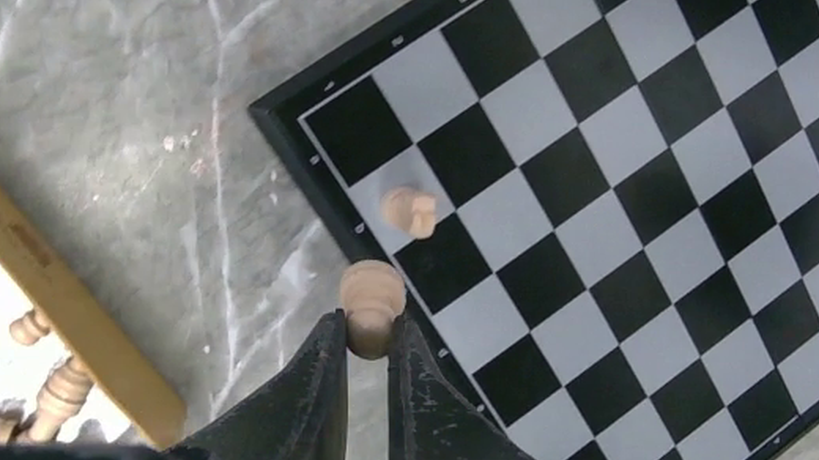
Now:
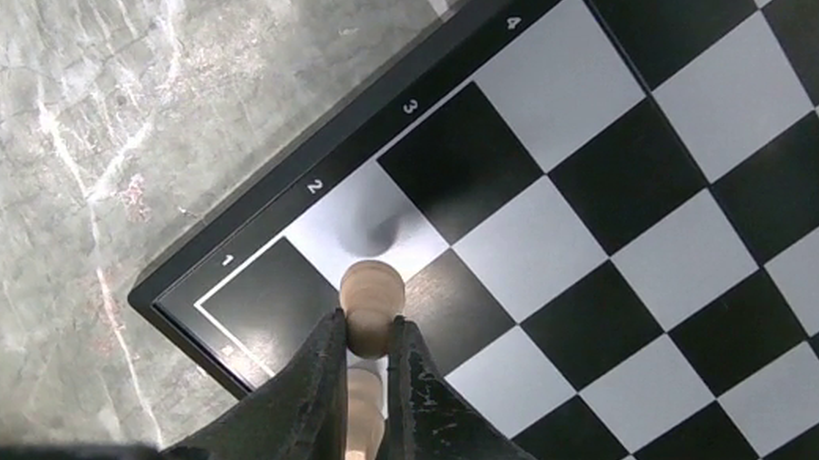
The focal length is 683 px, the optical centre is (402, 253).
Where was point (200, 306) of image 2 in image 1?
[303, 121]
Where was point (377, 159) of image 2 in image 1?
[440, 30]
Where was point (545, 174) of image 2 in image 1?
[540, 59]
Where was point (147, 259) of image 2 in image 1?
[254, 97]
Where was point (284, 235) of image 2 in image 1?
[373, 74]
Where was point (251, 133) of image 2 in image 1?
[346, 13]
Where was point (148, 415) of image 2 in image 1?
[222, 234]
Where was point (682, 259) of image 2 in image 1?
[620, 134]
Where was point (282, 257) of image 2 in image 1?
[366, 91]
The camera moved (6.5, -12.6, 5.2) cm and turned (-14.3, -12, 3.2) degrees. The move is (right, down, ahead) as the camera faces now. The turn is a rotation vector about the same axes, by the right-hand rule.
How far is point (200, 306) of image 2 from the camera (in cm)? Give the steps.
In image 1: (303, 121)
Lens distortion: small
Corrected for the turn = (303, 121) rotated by (14.3, 12, -3.2) degrees = (432, -65)
Parallax in y = -65 − 306 = -371 px
Pixels from centre = -65 − 253 = -318 px
Depth = (focal length × move down − pixels from centre × move ahead) / parallax = (683 × (-12.6) − (-318) × 5.2) / (-371) = (-8605.8 − (-1653.6)) / (-371) = -6952.2 / (-371) = 18.7 cm
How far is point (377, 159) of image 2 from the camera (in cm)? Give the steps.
In image 1: (440, 30)
Lens distortion: small
Corrected for the turn = (440, 30) rotated by (14.3, 12, -3.2) degrees = (583, -200)
Parallax in y = -200 − 159 = -359 px
Pixels from centre = -200 − 253 = -453 px
Depth = (focal length × move down − pixels from centre × move ahead) / parallax = (683 × (-12.6) − (-453) × 5.2) / (-359) = (-8605.8 − (-2355.6)) / (-359) = -6250.2 / (-359) = 17.4 cm
